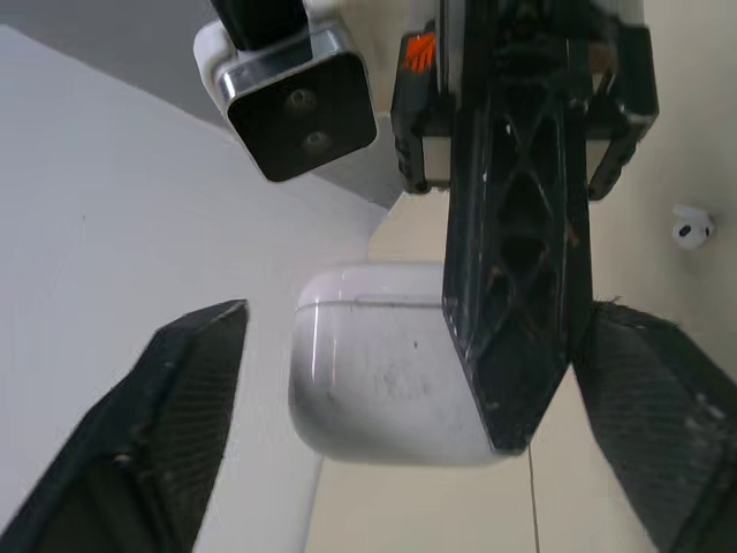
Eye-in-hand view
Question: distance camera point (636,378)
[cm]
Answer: 7.2 cm

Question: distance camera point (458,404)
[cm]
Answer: 8.6 cm

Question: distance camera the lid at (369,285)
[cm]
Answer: 8.9 cm

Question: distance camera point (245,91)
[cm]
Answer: 11.4 cm

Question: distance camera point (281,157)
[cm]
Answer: 13.6 cm

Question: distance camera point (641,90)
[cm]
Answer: 9.8 cm

